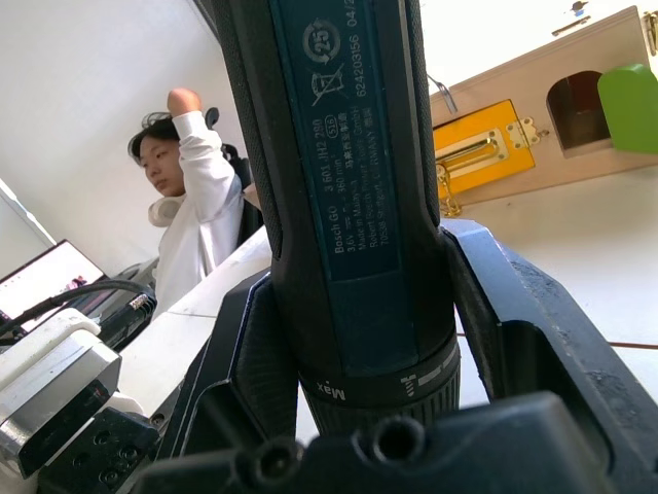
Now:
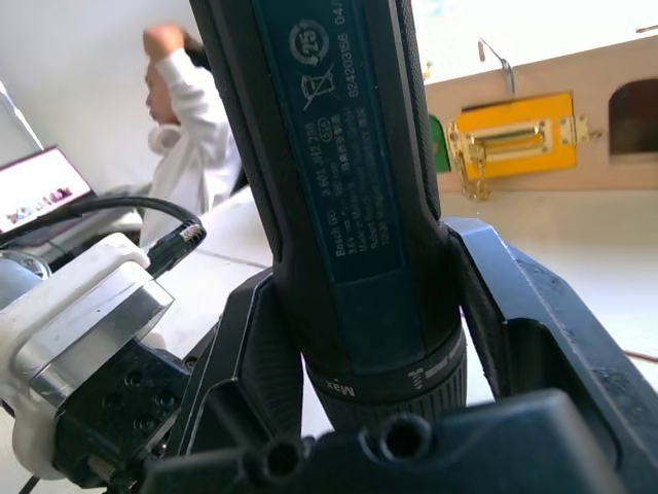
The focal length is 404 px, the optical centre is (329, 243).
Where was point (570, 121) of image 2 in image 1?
[516, 126]
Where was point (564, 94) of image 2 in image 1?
[504, 102]
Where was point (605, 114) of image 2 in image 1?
[547, 113]
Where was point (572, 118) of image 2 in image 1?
[518, 123]
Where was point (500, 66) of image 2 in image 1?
[437, 89]
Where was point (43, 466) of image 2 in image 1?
out of view
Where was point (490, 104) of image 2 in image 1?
[440, 125]
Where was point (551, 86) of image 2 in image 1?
[490, 98]
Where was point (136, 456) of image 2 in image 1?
out of view
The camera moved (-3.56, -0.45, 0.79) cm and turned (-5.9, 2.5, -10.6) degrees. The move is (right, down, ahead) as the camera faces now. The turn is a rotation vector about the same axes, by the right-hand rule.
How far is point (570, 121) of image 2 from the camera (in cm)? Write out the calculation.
Match in image 1: (516, 126)
Lens distortion: small
With the camera's turn undone = (516, 126) rotated by (5.9, -2.5, 10.6) degrees = (523, 118)
Parallax in x = 523 − 570 = -47 px
Pixels from centre = 523 − 329 = 194 px
Depth = (focal length × move right − pixels from centre × move ahead) / parallax = (404 × (-3.56) − 194 × 0.79) / (-47) = (-1438.24 − 153.26) / (-47) = -1591.5 / (-47) = 33.9 cm
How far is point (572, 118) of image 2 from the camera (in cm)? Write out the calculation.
Match in image 1: (518, 123)
Lens distortion: small
With the camera's turn undone = (518, 123) rotated by (5.9, -2.5, 10.6) degrees = (525, 116)
Parallax in x = 525 − 572 = -47 px
Pixels from centre = 525 − 329 = 196 px
Depth = (focal length × move right − pixels from centre × move ahead) / parallax = (404 × (-3.56) − 196 × 0.79) / (-47) = (-1438.24 − 154.84) / (-47) = -1593.08 / (-47) = 33.9 cm
